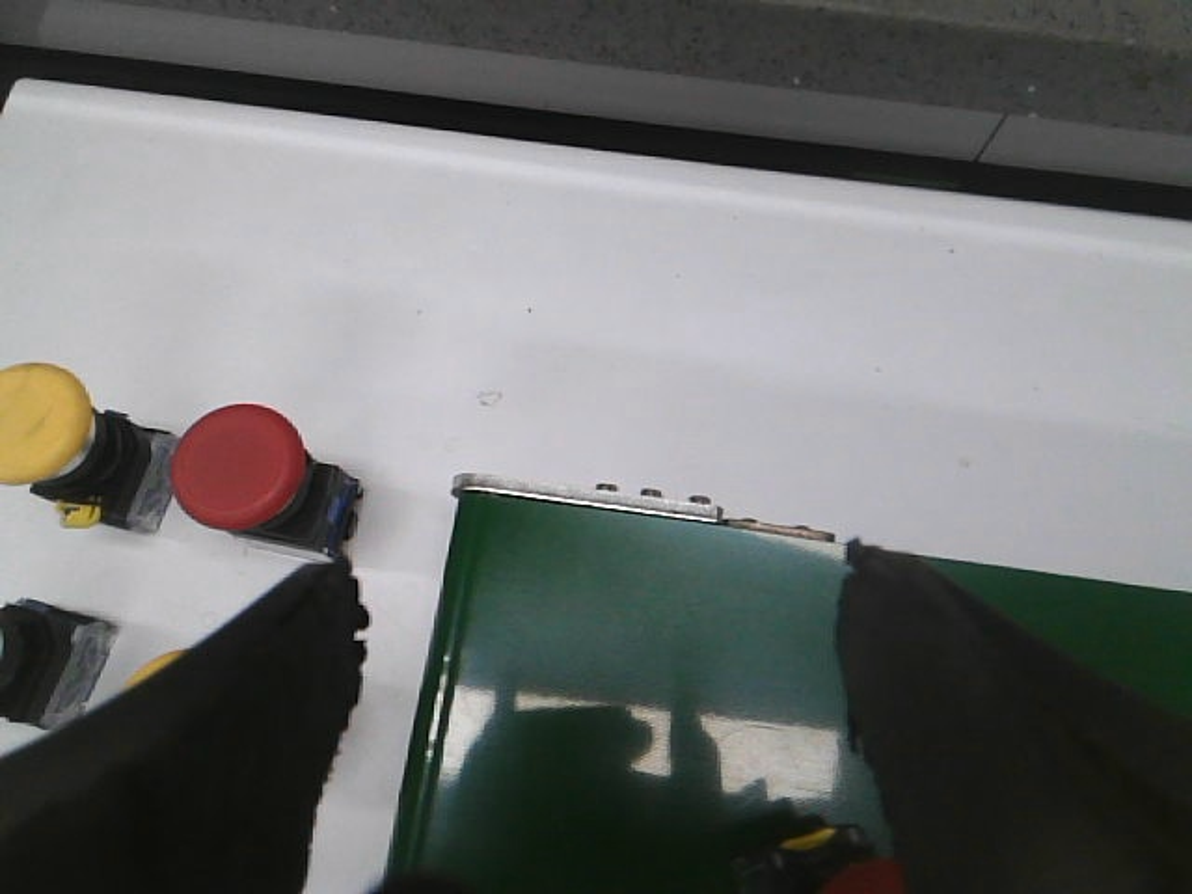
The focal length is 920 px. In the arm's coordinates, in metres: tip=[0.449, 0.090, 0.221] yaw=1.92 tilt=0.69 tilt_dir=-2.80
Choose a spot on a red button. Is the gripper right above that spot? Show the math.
Red button: at (239, 468)
Where the gripper would land: (571, 703)
Gap right in the image ≈ -0.098 m
Gap up in the image ≈ 0.062 m
Image right, in the arm's axes = (cos(yaw), sin(yaw)) = (cos(1.92), sin(1.92)) = (-0.342, 0.940)
Image up, in the arm's axes = (-sin(yaw), cos(yaw)) = (-0.940, -0.342)
Move = gap right × image right + gap up × image up = -0.098 × (-0.342, 0.940) + 0.062 × (-0.940, -0.342) = (-0.025, -0.113) m
Goal = tip + move = (0.449, 0.090) + (-0.025, -0.113) = (0.424, -0.023) m
Length of the move = √((-0.025)² + (-0.113)²) = 0.116 m
Lined up (within 0.02 m)? 0.116 ≥ 0.02, so no
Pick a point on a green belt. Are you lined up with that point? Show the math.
Green belt: at (634, 636)
Where the gripper would land: (571, 703)
Gap right in the image ≈ 0.017 m
Gap up in the image ≈ 0.018 m
Image right, in the arm's axes = (cos(yaw), sin(yaw)) = (cos(1.92), sin(1.92)) = (-0.342, 0.940)
Image up, in the arm's axes = (-sin(yaw), cos(yaw)) = (-0.940, -0.342)
Move = gap right × image right + gap up × image up = 0.017 × (-0.342, 0.940) + 0.018 × (-0.940, -0.342) = (-0.023, 0.010) m
Goal = tip + move = (0.449, 0.090) + (-0.023, 0.010) = (0.426, 0.100) m
Length of the move = √((-0.023)² + 0.010²) = 0.025 m
Lined up (within 0.02 m)? 0.025 ≥ 0.02, so no
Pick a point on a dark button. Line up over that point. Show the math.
Dark button: at (28, 652)
Where the gripper would land: (571, 703)
Gap right in the image ≈ -0.163 m
Gap up in the image ≈ 0.011 m
Image right, in the arm's axes = (cos(yaw), sin(yaw)) = (cos(1.92), sin(1.92)) = (-0.342, 0.940)
Image up, in the arm's axes = (-sin(yaw), cos(yaw)) = (-0.940, -0.342)
Move = gap right × image right + gap up × image up = -0.163 × (-0.342, 0.940) + 0.011 × (-0.940, -0.342) = (0.045, -0.157) m
Goal = tip + move = (0.449, 0.090) + (0.045, -0.157) = (0.494, -0.067) m
Length of the move = √(0.045² + (-0.157)²) = 0.163 m
Lined up to begin with (within 0.02 m)? 0.163 ≥ 0.02, so no
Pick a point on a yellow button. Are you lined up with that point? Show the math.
Yellow button: at (41, 419)
Where the gripper would land: (571, 703)
Gap right in the image ≈ -0.156 m
Gap up in the image ≈ 0.075 m
Image right, in the arm's axes = (cos(yaw), sin(yaw)) = (cos(1.92), sin(1.92)) = (-0.342, 0.940)
Image up, in the arm's axes = (-sin(yaw), cos(yaw)) = (-0.940, -0.342)
Move = gap right × image right + gap up × image up = -0.156 × (-0.342, 0.940) + 0.075 × (-0.940, -0.342) = (-0.017, -0.172) m
Goal = tip + move = (0.449, 0.090) + (-0.017, -0.172) = (0.432, -0.082) m
Length of the move = √((-0.017)² + (-0.172)²) = 0.173 m
Lined up (within 0.02 m)? 0.173 ≥ 0.02, so no
